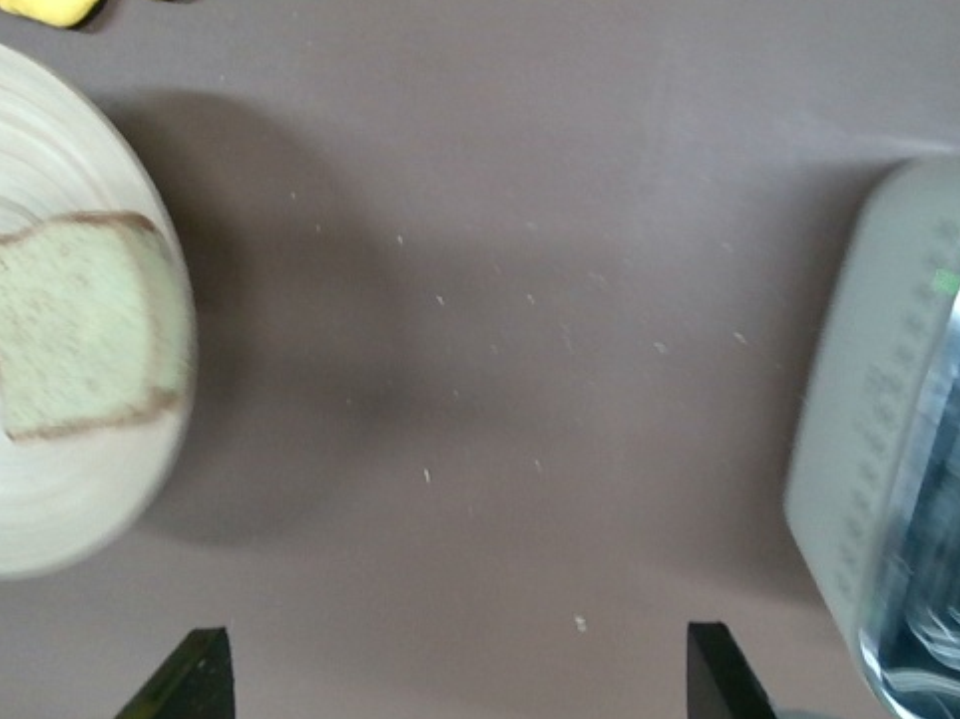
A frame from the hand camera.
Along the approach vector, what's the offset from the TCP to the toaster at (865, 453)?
177 millimetres
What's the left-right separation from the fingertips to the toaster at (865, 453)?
171 millimetres to the right
